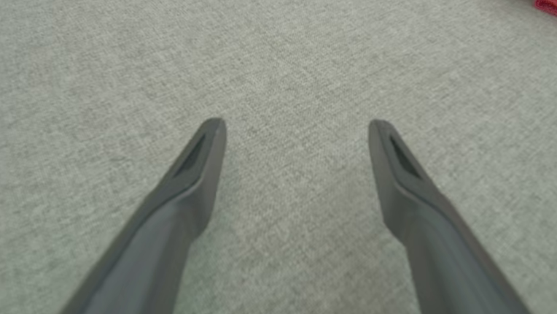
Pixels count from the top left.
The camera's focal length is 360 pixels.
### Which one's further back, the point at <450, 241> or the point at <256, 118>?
the point at <256, 118>

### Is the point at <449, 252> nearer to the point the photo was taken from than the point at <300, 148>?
yep

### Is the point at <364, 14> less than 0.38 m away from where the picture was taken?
yep

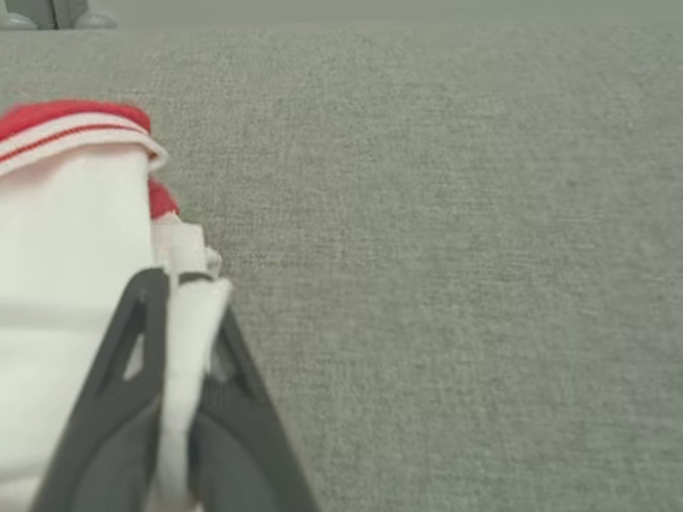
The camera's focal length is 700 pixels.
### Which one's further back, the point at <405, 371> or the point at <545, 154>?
the point at <545, 154>

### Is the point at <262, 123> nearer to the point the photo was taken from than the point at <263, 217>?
nope

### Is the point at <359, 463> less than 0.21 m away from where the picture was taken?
yep

